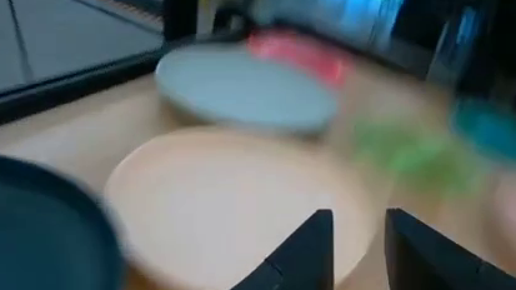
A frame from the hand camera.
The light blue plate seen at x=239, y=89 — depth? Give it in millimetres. 503 mm.
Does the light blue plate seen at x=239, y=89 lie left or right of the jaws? Left.
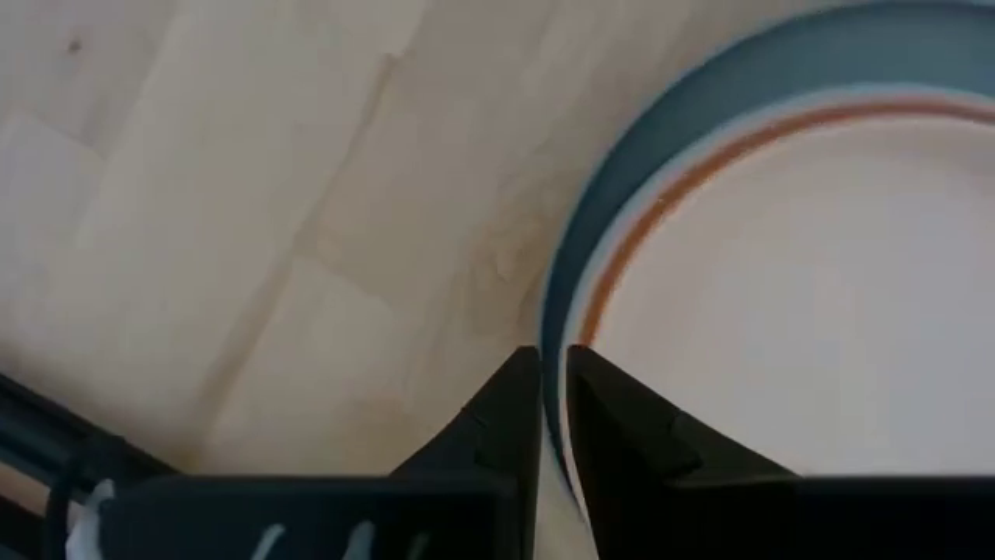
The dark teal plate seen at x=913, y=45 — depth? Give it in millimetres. 192 mm.
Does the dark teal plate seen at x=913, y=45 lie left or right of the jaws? Right.
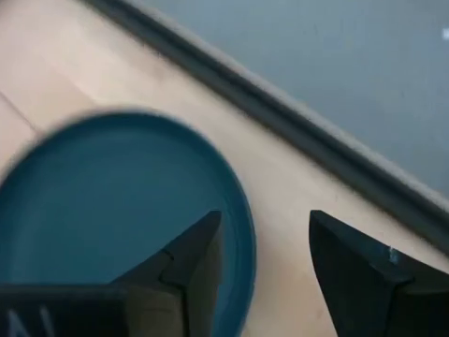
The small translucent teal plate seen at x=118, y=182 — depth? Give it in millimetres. 204 mm.
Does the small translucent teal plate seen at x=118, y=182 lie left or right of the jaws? Left.
